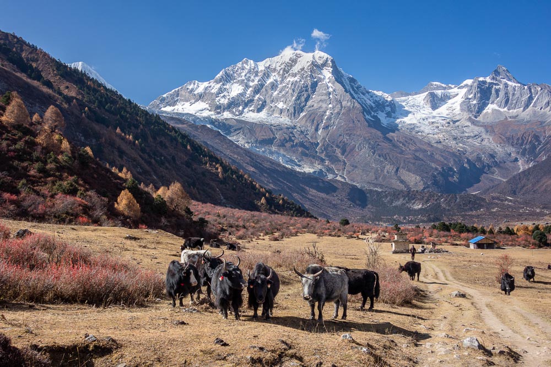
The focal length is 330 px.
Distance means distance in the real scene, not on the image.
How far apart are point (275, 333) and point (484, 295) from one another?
51.5 ft

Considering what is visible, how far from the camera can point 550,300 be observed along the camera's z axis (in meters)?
17.1

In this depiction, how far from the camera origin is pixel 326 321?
375 inches

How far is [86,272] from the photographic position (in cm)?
812

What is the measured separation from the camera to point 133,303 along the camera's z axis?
856 centimetres

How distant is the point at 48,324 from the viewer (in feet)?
18.4

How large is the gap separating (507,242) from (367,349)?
205 feet

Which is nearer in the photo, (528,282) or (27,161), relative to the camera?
(528,282)

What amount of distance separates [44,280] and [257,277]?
16.2 feet

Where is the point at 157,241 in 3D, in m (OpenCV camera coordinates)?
(-8.03, 3.97, 22.27)

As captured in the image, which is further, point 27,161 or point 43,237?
point 27,161

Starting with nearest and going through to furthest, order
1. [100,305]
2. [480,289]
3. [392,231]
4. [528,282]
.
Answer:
1. [100,305]
2. [480,289]
3. [528,282]
4. [392,231]

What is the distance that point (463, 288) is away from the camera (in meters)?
20.1

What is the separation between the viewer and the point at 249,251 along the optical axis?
2777cm

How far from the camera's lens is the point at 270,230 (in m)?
54.7

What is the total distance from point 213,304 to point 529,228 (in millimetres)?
88353

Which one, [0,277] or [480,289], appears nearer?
[0,277]

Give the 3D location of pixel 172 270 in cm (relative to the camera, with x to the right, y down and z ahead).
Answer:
(-312, 266, 995)

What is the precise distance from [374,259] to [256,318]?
47.2 ft

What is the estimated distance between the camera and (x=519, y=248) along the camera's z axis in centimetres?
5112

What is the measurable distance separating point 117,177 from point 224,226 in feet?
59.2

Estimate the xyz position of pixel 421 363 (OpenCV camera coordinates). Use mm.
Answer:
(3195, 3962, 7180)

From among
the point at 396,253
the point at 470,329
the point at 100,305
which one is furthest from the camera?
the point at 396,253
